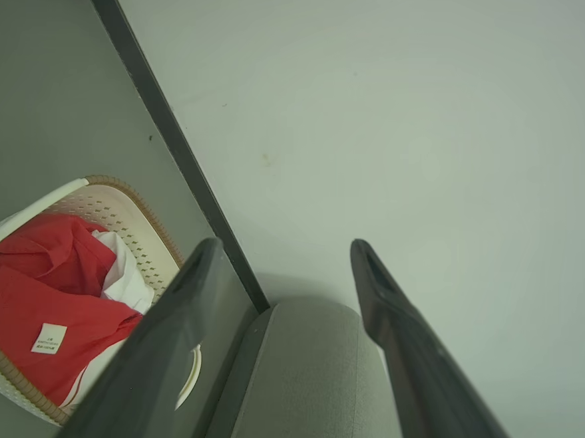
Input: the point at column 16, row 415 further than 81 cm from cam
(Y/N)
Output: N
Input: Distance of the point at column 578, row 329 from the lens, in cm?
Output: 72.1 cm
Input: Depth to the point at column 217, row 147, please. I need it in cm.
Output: 68.2 cm
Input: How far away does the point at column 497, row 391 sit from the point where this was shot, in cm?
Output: 88.1 cm
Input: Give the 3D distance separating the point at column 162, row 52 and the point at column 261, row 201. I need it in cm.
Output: 34.8 cm
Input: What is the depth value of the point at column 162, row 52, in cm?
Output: 60.3 cm
